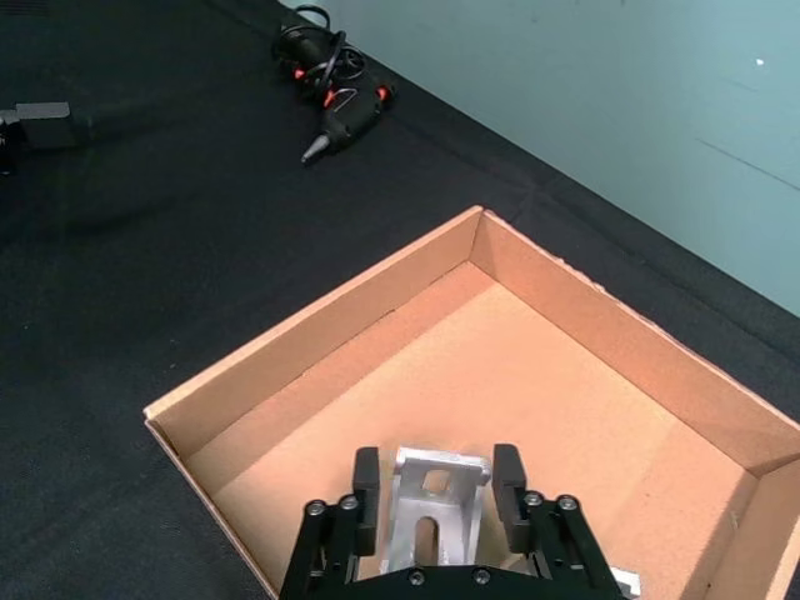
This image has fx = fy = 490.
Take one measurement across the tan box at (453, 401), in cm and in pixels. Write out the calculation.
Actual span ≈ 25.8 cm
Edge pixels: (164, 397), (772, 407)
Span in pixels = √((772 - 164)² + (407 - 397)²) = 608 px
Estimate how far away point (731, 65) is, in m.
0.494
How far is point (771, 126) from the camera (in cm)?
49.4
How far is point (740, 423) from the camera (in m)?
0.230
